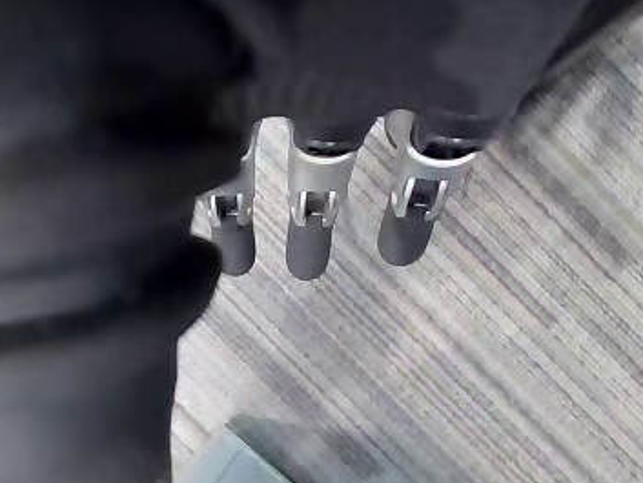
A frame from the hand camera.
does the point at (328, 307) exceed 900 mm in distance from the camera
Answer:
Nope.
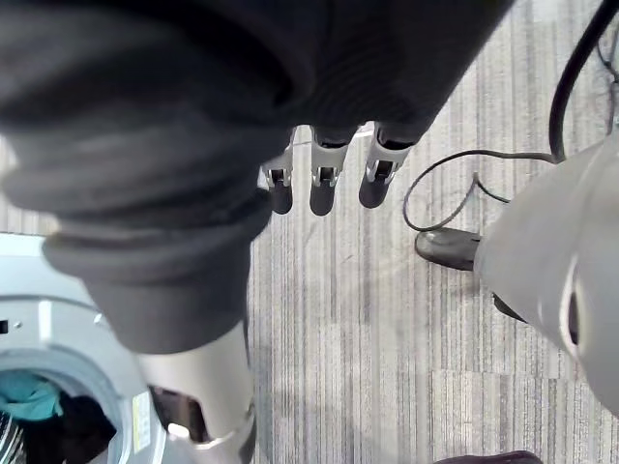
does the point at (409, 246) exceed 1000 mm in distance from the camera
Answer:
Nope.
